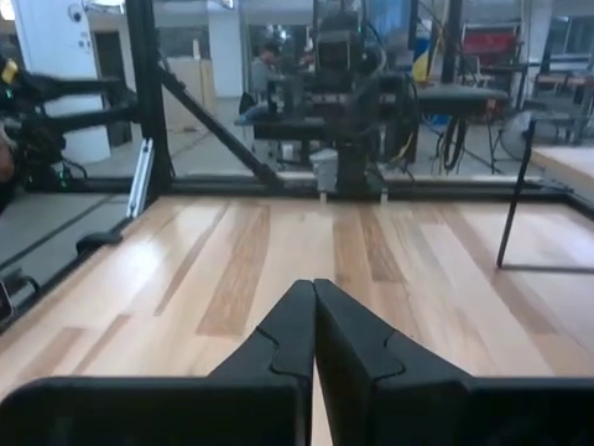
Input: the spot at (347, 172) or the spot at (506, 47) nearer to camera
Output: That's the spot at (347, 172).
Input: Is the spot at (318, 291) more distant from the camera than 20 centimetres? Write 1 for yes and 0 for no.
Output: 0
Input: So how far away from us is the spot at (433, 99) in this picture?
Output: The spot at (433, 99) sits about 117.2 centimetres away.
